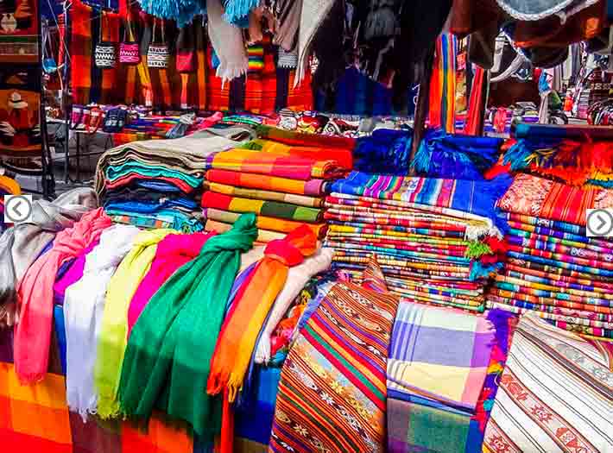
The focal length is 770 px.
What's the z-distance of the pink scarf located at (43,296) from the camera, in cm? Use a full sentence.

In camera coordinates, the pink scarf located at (43,296) has a depth of 214.4 centimeters.

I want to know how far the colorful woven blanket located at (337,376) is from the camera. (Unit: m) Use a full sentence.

The depth of the colorful woven blanket located at (337,376) is 1.780 meters.

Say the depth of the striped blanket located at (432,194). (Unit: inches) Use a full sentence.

The range from the camera to the striped blanket located at (432,194) is 90.9 inches.

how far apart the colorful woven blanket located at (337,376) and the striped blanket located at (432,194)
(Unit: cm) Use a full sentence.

Between the colorful woven blanket located at (337,376) and the striped blanket located at (432,194), the distance is 75.5 centimeters.

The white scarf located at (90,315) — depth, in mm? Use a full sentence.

From where the picture was taken, the white scarf located at (90,315) is about 2084 millimeters away.

